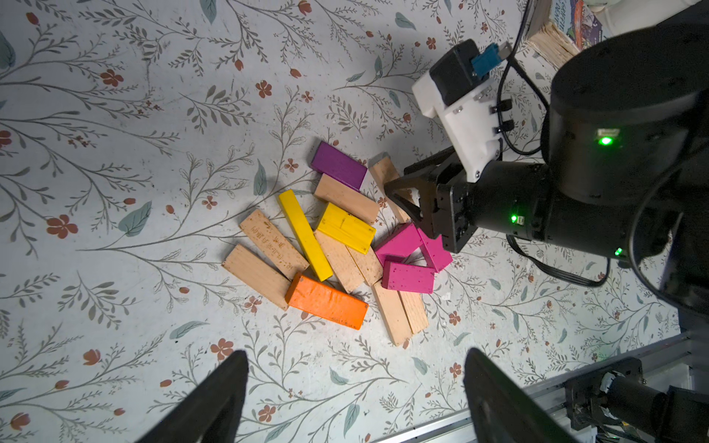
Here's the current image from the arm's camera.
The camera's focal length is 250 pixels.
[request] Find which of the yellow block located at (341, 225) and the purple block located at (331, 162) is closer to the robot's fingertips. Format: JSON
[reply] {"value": "yellow block"}
